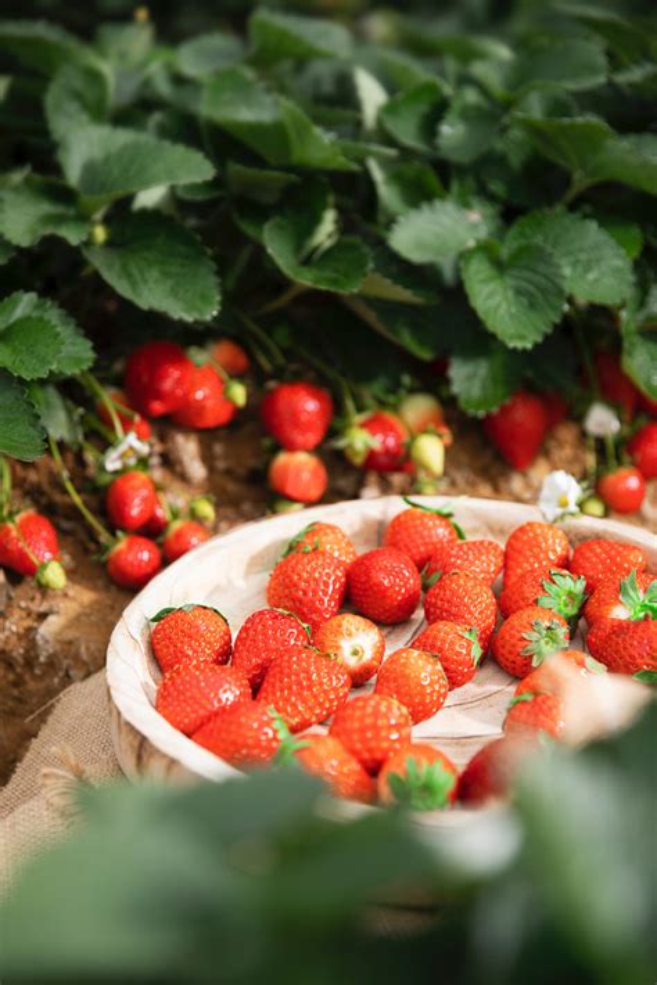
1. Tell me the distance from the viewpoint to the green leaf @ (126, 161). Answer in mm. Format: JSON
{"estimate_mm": 878}
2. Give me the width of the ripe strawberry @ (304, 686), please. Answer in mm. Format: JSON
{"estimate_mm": 32}
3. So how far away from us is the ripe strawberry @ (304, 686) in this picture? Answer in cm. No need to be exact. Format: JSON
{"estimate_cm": 65}
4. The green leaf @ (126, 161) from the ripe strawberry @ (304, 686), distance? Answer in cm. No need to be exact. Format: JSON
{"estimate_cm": 35}
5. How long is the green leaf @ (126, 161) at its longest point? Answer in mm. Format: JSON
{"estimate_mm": 81}
